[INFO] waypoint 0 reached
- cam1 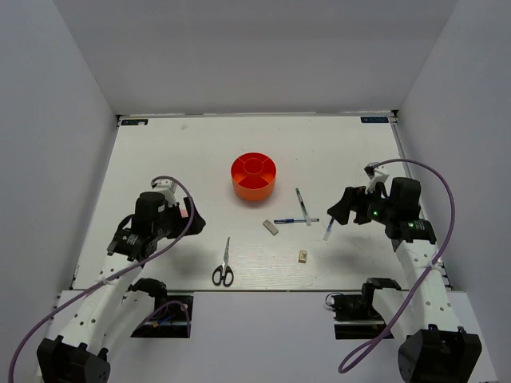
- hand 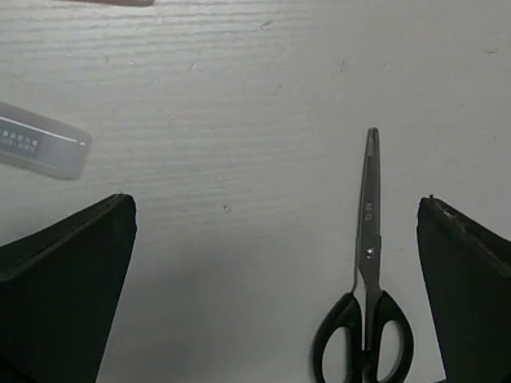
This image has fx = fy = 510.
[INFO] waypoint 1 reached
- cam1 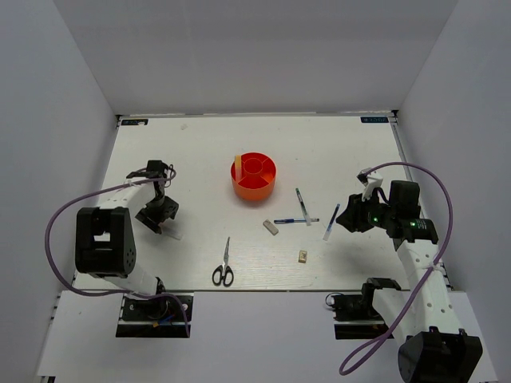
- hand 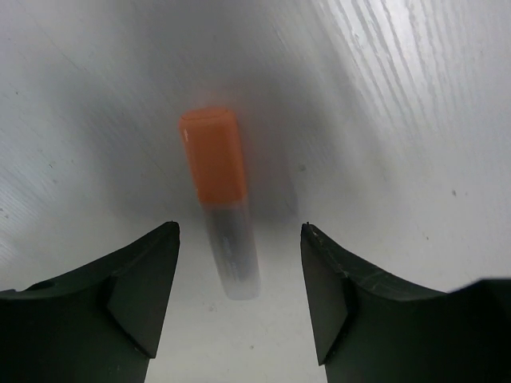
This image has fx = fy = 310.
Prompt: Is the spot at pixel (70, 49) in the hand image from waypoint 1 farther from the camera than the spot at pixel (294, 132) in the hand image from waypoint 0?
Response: no

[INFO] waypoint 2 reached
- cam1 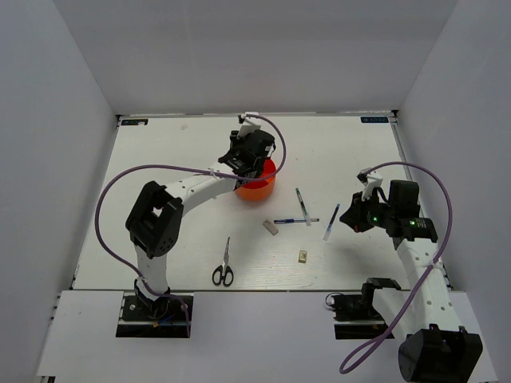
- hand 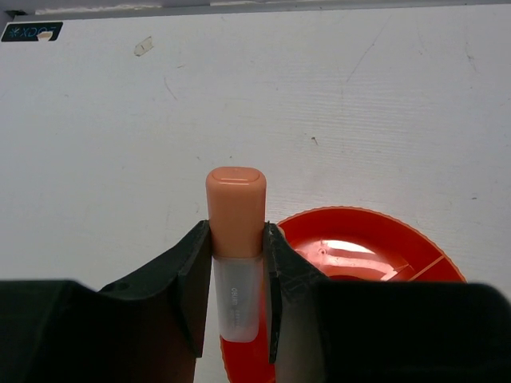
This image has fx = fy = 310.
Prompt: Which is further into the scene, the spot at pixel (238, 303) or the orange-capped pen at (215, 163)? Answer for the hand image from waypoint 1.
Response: the spot at pixel (238, 303)

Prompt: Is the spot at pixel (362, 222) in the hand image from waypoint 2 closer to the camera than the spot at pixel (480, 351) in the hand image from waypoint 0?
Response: no

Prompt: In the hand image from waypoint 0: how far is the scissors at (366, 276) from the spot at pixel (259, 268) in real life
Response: about 66 mm

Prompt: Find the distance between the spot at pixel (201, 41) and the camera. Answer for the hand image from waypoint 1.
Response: about 121 mm

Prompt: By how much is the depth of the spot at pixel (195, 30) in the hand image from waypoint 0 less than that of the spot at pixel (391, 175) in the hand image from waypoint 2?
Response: 47 mm

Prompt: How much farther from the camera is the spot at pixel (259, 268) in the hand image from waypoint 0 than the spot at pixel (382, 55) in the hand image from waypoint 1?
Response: 158 mm

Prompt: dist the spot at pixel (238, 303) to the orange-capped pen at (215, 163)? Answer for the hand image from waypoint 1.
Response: about 117 mm

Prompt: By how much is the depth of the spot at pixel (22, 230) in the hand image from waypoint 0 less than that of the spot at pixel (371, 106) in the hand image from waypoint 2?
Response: 77 mm

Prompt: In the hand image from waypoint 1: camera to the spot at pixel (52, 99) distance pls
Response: about 138 mm

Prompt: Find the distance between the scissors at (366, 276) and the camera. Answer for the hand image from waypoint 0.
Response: about 296 mm

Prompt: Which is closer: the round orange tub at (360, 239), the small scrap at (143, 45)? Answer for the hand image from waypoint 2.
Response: the round orange tub

